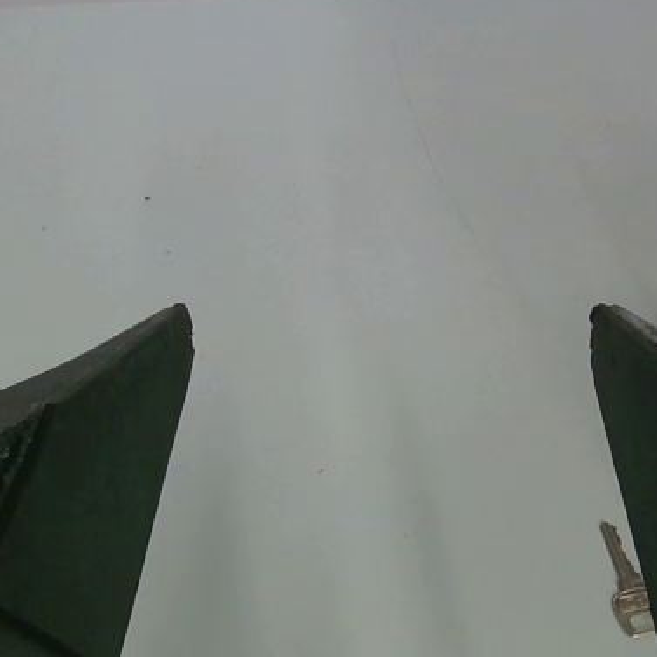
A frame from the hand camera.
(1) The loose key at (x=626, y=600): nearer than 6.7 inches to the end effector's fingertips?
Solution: no
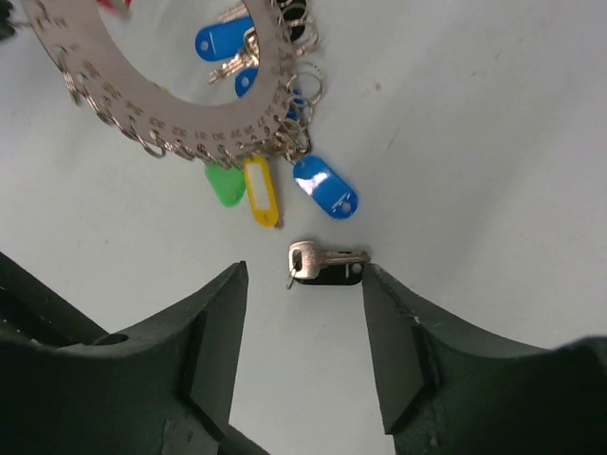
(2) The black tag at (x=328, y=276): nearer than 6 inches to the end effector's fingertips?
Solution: yes
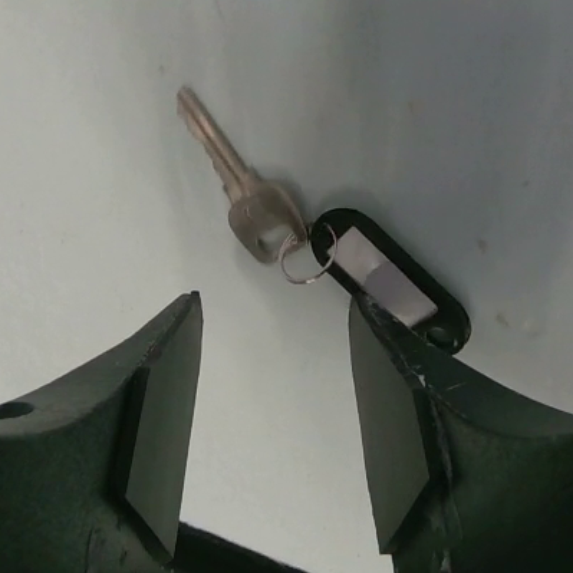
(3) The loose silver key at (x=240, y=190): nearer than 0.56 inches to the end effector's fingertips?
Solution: no
